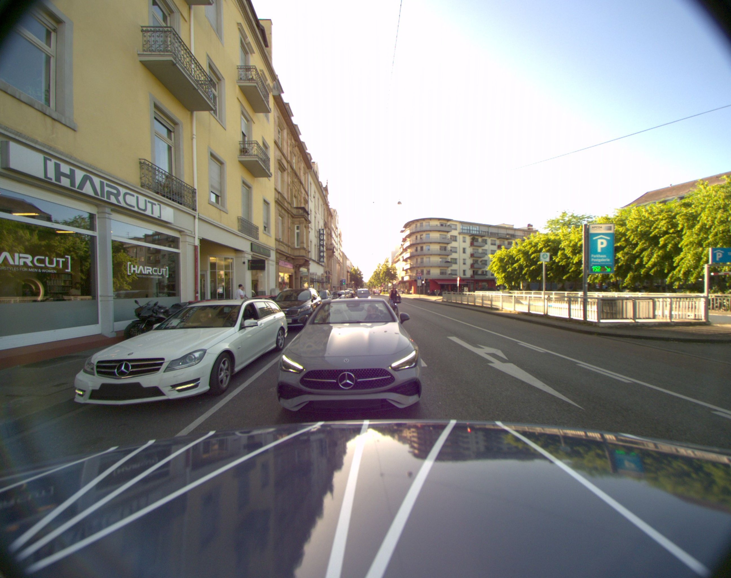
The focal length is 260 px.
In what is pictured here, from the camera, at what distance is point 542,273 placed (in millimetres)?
28322

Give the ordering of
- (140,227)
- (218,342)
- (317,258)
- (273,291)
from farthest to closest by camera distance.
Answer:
(317,258) > (273,291) > (140,227) > (218,342)

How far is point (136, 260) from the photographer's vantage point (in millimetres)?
11150

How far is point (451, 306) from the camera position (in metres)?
22.8

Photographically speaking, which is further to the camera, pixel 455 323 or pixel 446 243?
pixel 446 243

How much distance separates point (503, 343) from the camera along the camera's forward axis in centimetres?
769

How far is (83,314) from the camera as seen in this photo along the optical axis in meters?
6.31

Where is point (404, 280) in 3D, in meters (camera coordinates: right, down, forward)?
(11.22, -3.21, 76.19)

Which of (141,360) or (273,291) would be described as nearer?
(141,360)

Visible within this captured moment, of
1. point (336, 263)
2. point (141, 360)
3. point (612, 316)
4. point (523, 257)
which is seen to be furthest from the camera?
point (336, 263)

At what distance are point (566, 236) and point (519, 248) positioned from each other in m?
4.70

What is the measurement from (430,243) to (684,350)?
184ft

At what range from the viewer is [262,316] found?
6063mm

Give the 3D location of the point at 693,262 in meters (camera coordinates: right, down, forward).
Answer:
(18.81, -1.69, 14.80)

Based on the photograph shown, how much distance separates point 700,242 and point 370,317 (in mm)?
21138

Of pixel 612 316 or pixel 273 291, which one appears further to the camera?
pixel 273 291

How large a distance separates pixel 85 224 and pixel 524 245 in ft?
117

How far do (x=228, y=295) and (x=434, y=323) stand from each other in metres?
12.0

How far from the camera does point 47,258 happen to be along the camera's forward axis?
9.60m

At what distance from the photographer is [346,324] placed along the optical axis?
6147 mm

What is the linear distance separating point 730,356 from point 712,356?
0.30m

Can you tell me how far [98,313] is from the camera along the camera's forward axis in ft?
21.8

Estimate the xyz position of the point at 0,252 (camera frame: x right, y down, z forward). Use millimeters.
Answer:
(-11956, -1281, 8383)
